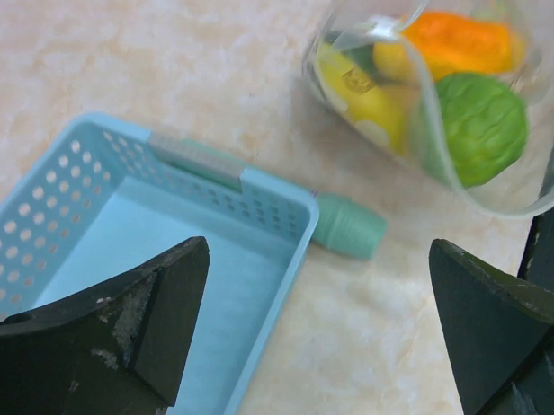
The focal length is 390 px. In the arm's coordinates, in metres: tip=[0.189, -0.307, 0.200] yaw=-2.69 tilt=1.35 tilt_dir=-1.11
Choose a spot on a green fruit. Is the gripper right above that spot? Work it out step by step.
Green fruit: at (482, 107)
Spot straight below the gripper: (321, 330)
Offset right in the image ≈ 0.094 m
Offset up in the image ≈ 0.098 m
Image right, in the arm's axes = (cos(yaw), sin(yaw)) = (cos(-2.69), sin(-2.69)) = (-0.900, -0.436)
Image up, in the arm's axes = (-sin(yaw), cos(yaw)) = (0.436, -0.900)
Move = offset right * image right + offset up * image up = 0.094 * (-0.900, -0.436) + 0.098 * (0.436, -0.900) = (-0.042, -0.129) m
Goal = tip + move = (0.189, -0.307) + (-0.042, -0.129) = (0.147, -0.436) m
Length of the move = sqrt((-0.042)^2 + (-0.129)^2) = 0.136 m
Lined up (within 0.02 m)? 0.136 >= 0.02, so no
